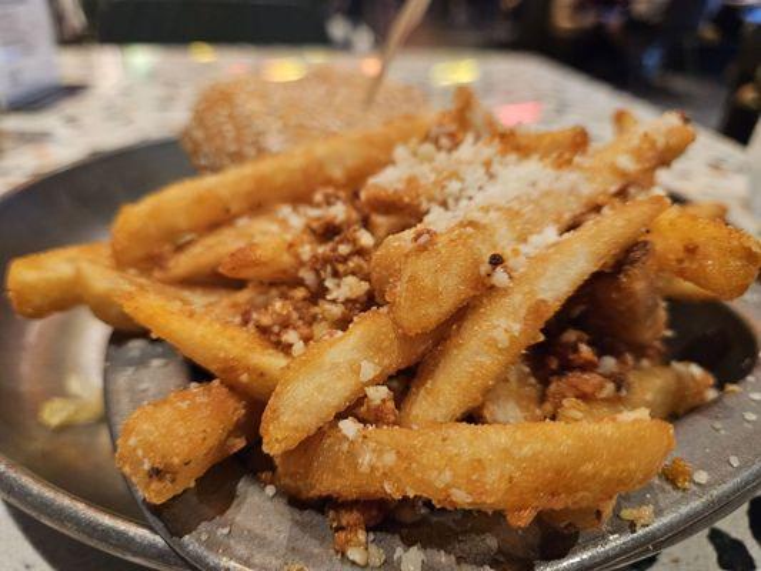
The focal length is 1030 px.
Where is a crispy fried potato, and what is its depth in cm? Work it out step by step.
Position in the image: (481, 463)
Edges: (279, 468), (664, 457)
Size in the image = sqrt((664 - 279)^2 + (468 - 457)^2) = 385 px
Physical size: about 7.0 cm
Distance = focal length * physical size / size in the image = 1030 * 7.0 / 385 = 18.7 cm
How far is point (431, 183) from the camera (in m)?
0.22
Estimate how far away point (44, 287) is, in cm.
23.0
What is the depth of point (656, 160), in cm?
22.6
